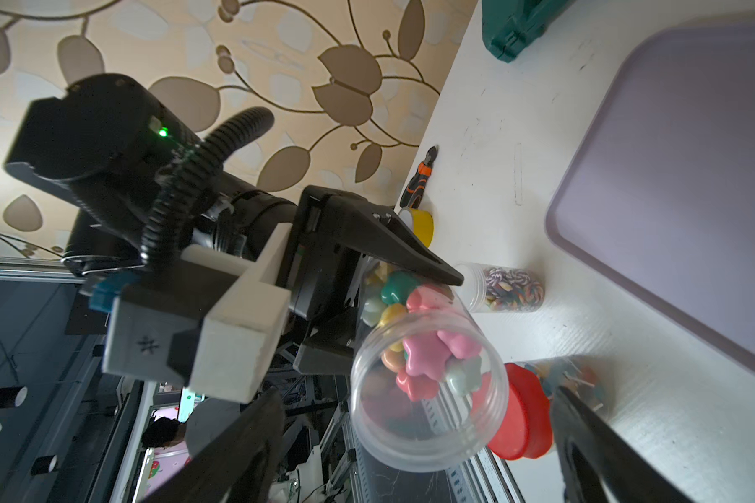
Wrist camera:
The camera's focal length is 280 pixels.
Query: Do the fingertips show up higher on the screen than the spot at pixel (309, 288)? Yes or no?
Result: no
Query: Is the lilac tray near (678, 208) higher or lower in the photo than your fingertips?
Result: higher
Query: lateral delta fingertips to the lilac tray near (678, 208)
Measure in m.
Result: 0.238 metres to the right
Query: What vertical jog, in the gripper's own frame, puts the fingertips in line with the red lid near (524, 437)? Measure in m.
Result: 0.138 metres down
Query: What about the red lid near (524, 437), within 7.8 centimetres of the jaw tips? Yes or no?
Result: no
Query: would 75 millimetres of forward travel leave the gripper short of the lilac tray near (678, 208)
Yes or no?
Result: yes
